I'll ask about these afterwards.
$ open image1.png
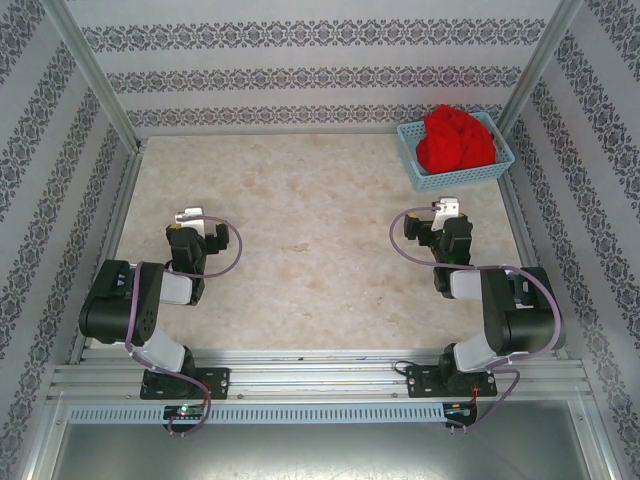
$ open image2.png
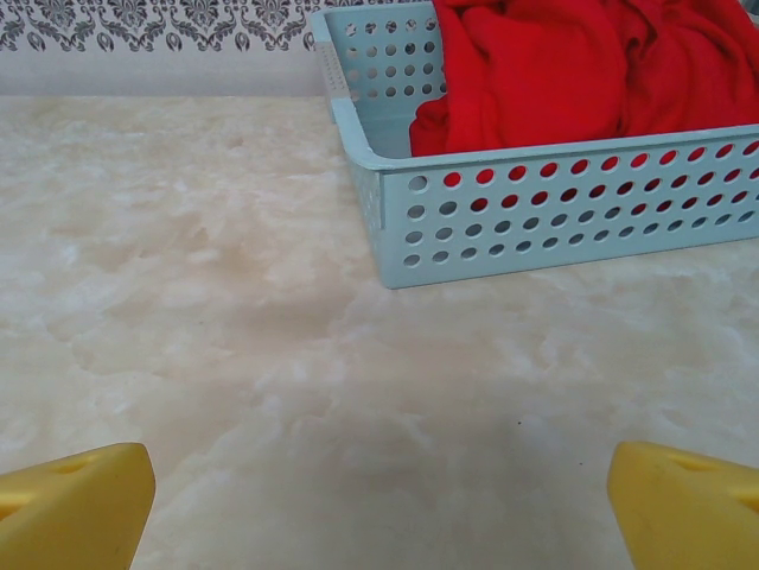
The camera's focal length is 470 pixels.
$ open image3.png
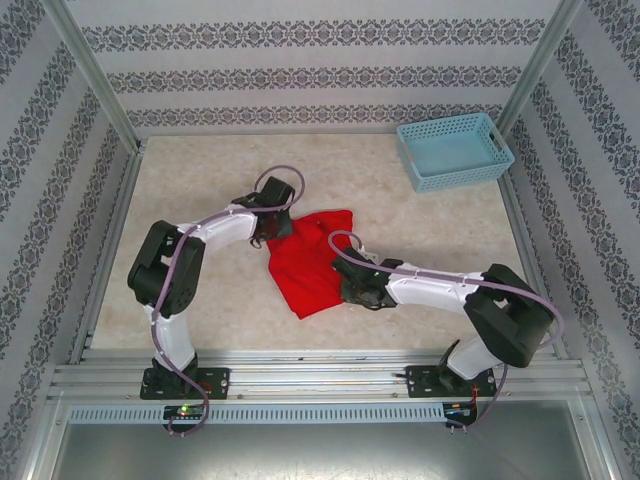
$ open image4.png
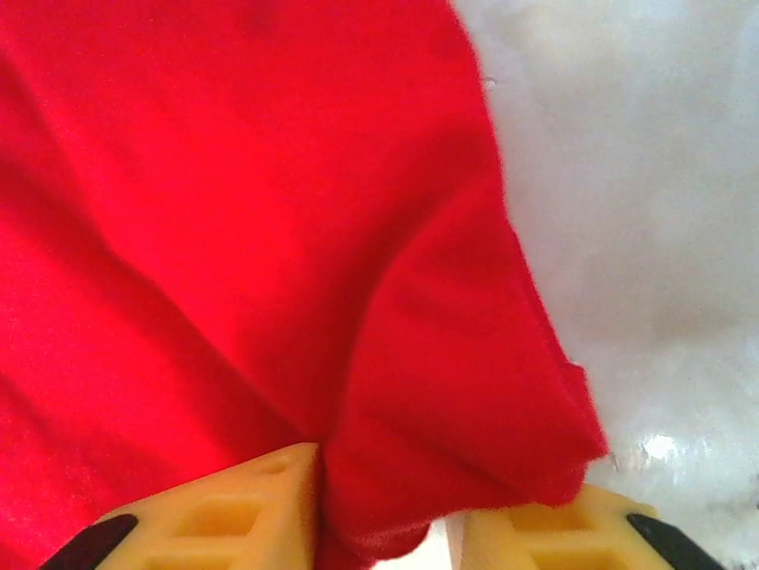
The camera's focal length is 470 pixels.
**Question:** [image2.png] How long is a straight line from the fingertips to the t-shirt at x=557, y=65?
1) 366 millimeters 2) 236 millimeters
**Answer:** 2

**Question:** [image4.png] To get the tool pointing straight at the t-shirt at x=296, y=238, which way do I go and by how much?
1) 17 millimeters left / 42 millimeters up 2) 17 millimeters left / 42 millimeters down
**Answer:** 1

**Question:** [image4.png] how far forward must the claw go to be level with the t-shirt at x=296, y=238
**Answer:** 18 millimeters.

